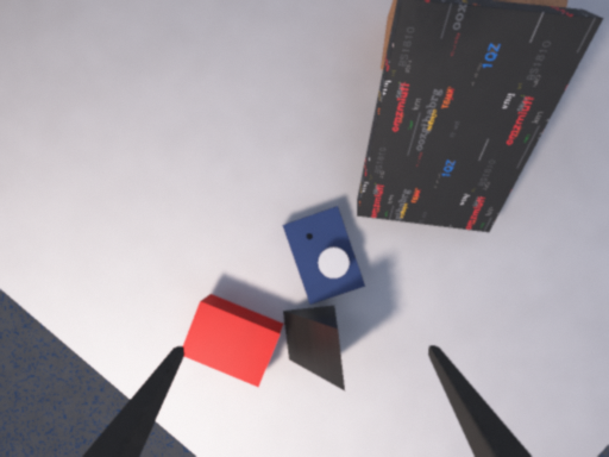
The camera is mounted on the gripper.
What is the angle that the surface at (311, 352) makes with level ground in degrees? About 56 degrees.
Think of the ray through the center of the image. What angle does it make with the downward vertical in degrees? About 4 degrees.
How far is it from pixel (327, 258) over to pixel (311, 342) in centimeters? About 8.1 cm.
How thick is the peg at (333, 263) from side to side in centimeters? About 3.0 cm.
